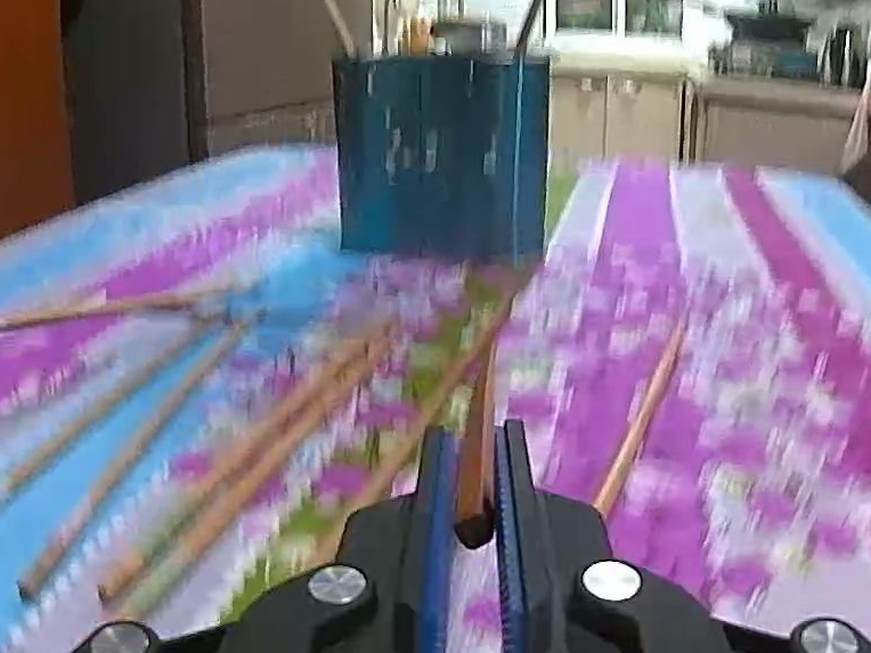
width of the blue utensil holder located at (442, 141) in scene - 140 mm
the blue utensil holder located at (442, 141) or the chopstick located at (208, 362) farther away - the blue utensil holder
